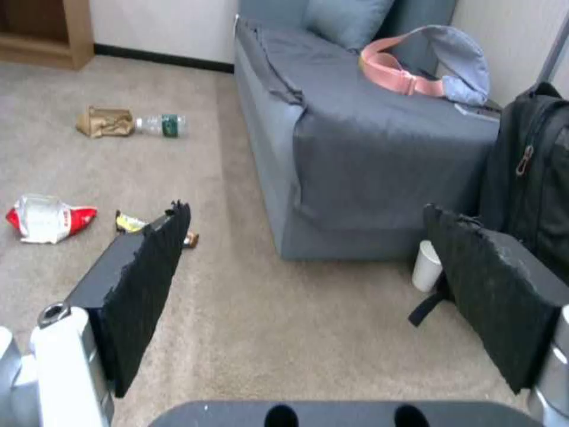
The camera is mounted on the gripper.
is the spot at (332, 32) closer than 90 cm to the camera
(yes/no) No.
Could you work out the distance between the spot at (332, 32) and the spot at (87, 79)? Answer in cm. 119.5 cm.
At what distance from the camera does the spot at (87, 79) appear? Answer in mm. 1388 mm.
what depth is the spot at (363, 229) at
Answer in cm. 65.4 cm.
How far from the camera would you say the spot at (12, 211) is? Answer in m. 0.617 m.
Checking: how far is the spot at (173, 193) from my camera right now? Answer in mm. 861 mm.
